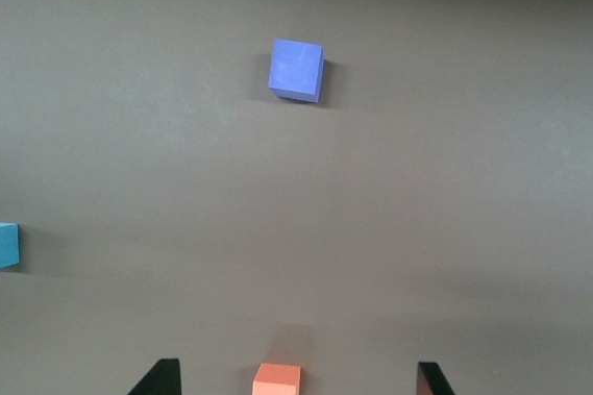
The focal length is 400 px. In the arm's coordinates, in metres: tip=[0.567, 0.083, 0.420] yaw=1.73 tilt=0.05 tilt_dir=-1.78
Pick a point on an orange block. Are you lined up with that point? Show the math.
Orange block: pixel (276, 383)
Where the gripper would land: (331, 234)
Gap right in the image ~ -0.077 m
Gap up in the image ~ -0.201 m
Image right, in the arm's axes = (cos(yaw), sin(yaw)) = (cos(1.73), sin(1.73)) = (-0.159, 0.987)
Image up, in the arm's axes = (-sin(yaw), cos(yaw)) = (-0.987, -0.159)
Move = gap right * image right + gap up * image up = -0.077 * (-0.159, 0.987) + (-0.201) * (-0.987, -0.159) = (0.211, -0.044) m
Goal = tip + move = (0.567, 0.083) + (0.211, -0.044) = (0.778, 0.039) m
Distance to move = sqrt(0.211**2 + (-0.044)**2) = 0.216 m
Lined up (within 0.02 m)? 0.216 >= 0.02, so no
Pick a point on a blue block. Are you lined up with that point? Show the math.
Blue block: pixel (297, 62)
Where the gripper would land: (331, 234)
Gap right in the image ~ -0.039 m
Gap up in the image ~ 0.225 m
Image right, in the arm's axes = (cos(yaw), sin(yaw)) = (cos(1.73), sin(1.73)) = (-0.159, 0.987)
Image up, in the arm's axes = (-sin(yaw), cos(yaw)) = (-0.987, -0.159)
Move = gap right * image right + gap up * image up = -0.039 * (-0.159, 0.987) + 0.225 * (-0.987, -0.159) = (-0.216, -0.074) m
Goal = tip + move = (0.567, 0.083) + (-0.216, -0.074) = (0.351, 0.009) m
Distance to move = sqrt((-0.216)**2 + (-0.074)**2) = 0.228 m
Lined up (within 0.02 m)? 0.228 >= 0.02, so no
